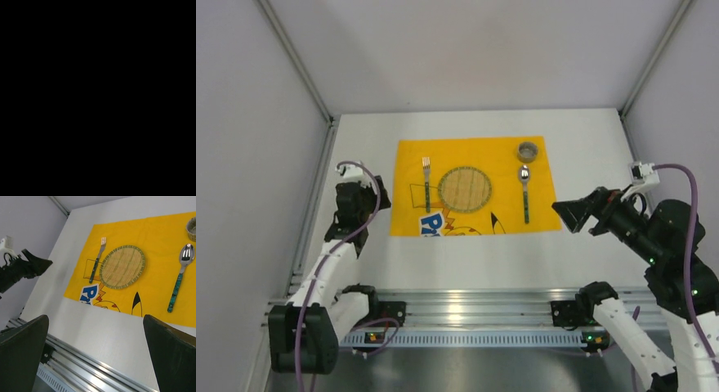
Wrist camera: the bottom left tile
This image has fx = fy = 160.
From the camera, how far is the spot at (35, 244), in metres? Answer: 0.911 m
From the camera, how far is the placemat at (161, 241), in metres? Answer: 0.547 m
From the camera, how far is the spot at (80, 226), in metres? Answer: 0.858 m
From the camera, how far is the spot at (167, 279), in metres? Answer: 0.483 m
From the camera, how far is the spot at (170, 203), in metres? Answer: 0.595 m
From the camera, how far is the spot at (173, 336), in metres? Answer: 0.092 m
